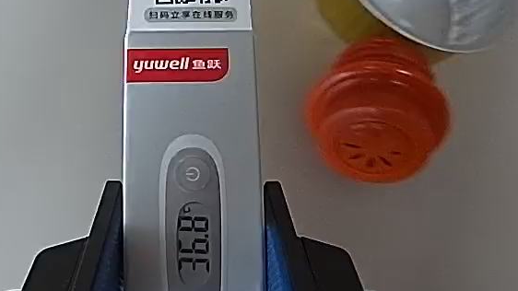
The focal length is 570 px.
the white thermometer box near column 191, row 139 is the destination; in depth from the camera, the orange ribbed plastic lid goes closer
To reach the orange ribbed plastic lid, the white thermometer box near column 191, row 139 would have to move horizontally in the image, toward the right.
